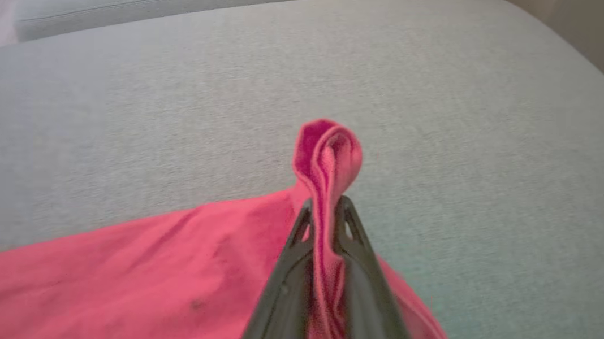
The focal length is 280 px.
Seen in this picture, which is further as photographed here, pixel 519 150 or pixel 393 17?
pixel 393 17

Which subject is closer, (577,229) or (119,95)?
(577,229)

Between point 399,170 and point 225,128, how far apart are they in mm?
152

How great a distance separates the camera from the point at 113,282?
0.535ft

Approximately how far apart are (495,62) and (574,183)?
0.15m

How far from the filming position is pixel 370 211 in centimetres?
19.7

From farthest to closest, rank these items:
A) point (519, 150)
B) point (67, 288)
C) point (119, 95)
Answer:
point (119, 95), point (519, 150), point (67, 288)

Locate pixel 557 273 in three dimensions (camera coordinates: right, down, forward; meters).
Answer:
(0.159, 0.065, 0.162)

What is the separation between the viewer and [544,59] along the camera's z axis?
0.903 ft

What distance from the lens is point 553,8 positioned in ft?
1.19

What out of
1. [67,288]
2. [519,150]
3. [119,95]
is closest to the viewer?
[67,288]

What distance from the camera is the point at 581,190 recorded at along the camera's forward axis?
187 millimetres

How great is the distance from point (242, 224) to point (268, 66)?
19.0 cm

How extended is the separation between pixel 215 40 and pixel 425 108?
25.3 centimetres

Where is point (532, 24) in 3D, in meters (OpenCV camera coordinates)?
(0.294, -0.185, 0.322)

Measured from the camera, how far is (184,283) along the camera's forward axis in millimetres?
157

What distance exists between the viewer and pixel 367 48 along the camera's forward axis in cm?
30.3

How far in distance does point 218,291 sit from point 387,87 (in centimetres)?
22.0

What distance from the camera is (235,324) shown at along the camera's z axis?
14.4 centimetres

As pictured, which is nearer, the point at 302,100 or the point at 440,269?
the point at 440,269

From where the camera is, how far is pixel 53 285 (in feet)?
0.53

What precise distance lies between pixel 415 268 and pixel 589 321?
10.2cm

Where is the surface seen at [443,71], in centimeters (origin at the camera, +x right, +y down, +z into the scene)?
(14.3, -10.0, 27.1)
